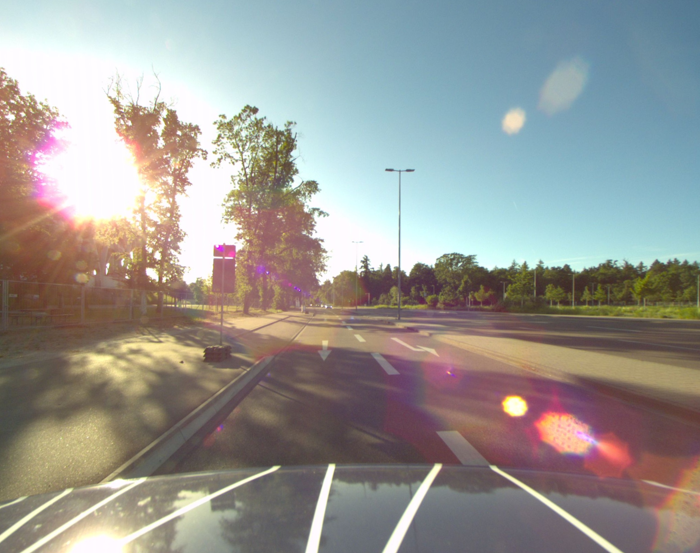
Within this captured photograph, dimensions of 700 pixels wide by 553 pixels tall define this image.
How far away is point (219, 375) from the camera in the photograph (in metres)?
6.55

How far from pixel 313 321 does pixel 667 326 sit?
2334 centimetres

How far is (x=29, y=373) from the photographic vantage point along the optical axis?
614 centimetres

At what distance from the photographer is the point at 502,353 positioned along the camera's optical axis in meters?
8.93

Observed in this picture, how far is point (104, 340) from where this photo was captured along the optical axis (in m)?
11.0

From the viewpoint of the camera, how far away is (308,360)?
9281 millimetres

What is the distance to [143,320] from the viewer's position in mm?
21335

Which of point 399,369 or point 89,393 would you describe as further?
point 399,369

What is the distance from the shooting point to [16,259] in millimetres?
21508

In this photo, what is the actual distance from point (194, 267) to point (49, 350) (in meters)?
19.7

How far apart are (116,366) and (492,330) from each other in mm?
16870

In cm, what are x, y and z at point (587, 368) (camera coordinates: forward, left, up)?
(681, -500, -196)

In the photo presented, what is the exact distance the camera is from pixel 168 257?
90.4 feet

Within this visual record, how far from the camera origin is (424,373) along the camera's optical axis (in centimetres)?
721

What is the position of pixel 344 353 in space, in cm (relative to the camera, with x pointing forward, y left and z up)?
(1029, 20, -259)

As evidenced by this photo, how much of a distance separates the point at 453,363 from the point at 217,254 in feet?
22.2

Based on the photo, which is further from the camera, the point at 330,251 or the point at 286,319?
the point at 330,251

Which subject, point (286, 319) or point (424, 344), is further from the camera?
point (286, 319)

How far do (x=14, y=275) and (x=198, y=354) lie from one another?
83.2ft

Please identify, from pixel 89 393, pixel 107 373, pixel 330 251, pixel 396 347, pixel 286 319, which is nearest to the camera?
pixel 89 393

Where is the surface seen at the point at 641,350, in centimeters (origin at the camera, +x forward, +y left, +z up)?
(1000, -887, -230)

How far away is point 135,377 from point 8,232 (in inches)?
1002

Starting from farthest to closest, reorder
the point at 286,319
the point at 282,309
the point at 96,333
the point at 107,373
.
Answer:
the point at 282,309, the point at 286,319, the point at 96,333, the point at 107,373
